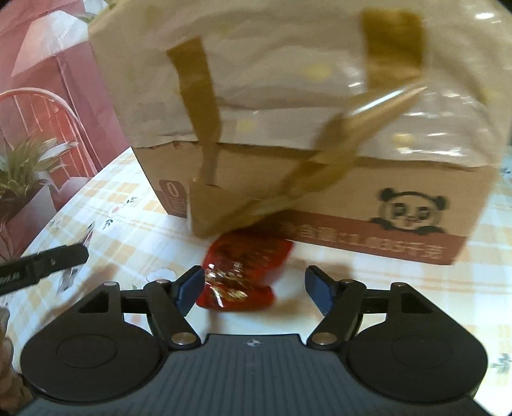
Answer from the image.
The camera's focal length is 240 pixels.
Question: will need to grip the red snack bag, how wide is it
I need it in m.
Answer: 0.059

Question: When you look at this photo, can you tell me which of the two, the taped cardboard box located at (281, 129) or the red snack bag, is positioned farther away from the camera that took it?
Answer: red snack bag

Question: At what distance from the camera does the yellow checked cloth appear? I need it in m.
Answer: 0.240

